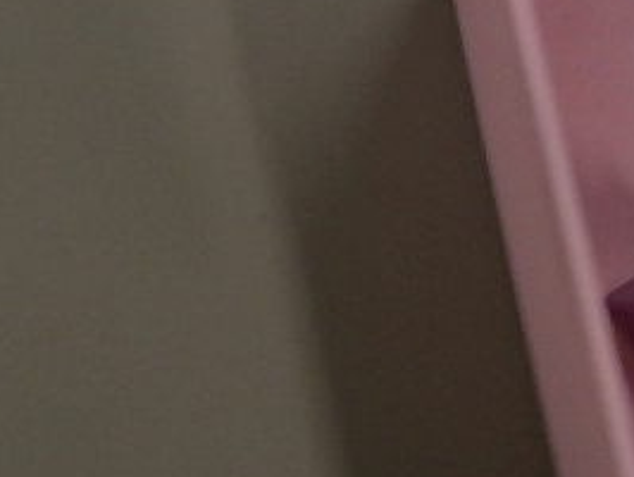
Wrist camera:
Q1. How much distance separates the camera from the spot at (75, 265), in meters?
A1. 0.301 m

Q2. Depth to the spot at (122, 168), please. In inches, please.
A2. 11.9 in

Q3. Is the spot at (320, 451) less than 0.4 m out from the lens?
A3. Yes

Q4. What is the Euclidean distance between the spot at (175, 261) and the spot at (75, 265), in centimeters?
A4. 2.5 cm

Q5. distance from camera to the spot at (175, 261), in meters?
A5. 0.302 m

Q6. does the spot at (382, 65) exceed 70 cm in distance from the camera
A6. No

